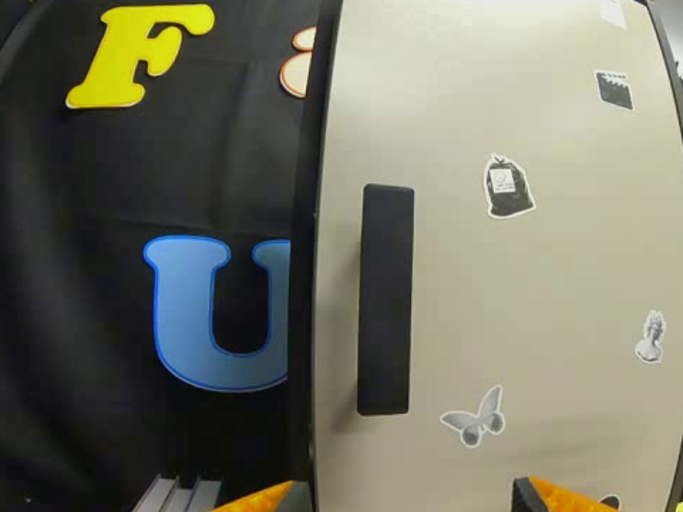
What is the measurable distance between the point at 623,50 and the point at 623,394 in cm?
39.8

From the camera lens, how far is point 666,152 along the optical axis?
35.6 centimetres

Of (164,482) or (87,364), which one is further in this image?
(87,364)

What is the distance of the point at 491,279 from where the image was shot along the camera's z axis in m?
0.325

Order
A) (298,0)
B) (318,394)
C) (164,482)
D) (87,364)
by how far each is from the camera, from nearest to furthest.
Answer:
(318,394) → (164,482) → (87,364) → (298,0)

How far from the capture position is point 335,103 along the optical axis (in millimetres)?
333

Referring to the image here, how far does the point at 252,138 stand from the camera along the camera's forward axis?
0.851 meters

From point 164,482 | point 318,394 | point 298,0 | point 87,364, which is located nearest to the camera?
point 318,394

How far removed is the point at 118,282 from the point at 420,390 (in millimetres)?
653

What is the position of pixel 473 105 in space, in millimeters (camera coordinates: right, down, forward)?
(104, -141, 344)

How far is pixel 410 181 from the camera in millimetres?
330

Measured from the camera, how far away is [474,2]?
36.1cm

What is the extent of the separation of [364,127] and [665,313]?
0.325 m

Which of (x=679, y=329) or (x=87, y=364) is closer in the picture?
(x=679, y=329)

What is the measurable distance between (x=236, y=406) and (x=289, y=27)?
2.953 ft

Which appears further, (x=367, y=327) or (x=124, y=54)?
(x=124, y=54)

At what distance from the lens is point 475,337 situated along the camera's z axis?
319 mm

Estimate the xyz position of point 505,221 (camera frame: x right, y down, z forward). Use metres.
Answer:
(0.125, -0.031, 0.332)

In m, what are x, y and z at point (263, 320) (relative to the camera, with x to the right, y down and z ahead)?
(-0.139, 0.128, 0.790)

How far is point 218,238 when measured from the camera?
80.6 cm

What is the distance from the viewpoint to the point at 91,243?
76.7cm

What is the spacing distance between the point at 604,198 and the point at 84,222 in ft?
2.739

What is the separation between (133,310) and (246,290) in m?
0.218
